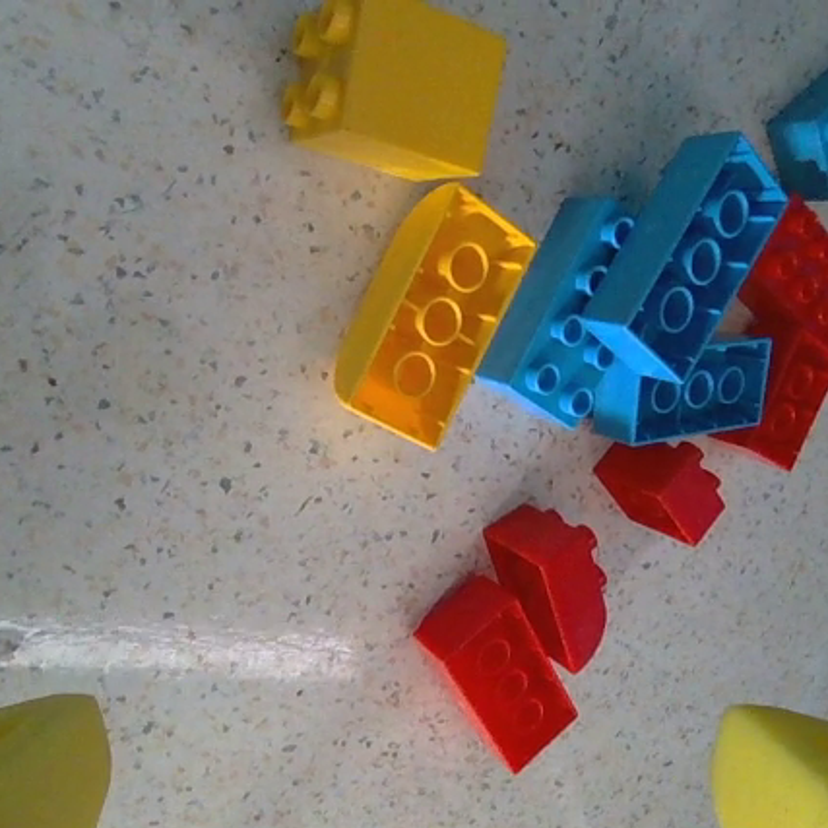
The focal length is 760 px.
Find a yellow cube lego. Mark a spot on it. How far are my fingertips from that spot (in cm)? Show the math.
Where the fingertips would meet: at (407, 741), depth: about 9.3 cm
Yellow cube lego: at (394, 92), depth: about 16.7 cm
Ahead = object depth - fingertip depth = 16.7 - 9.3 = 7.4 cm
Right of the fingertips: about -0.2 cm
Down from the fingertips: about -11.7 cm
Total distance = sqrt(ahead^2 + right^2 + down^2) = sqrt(7.4^2 + (-0.2)^2 + (-11.7)^2) = 13.8 cm
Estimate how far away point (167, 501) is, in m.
0.200
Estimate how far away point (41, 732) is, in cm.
7.9
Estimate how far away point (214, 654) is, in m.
0.219
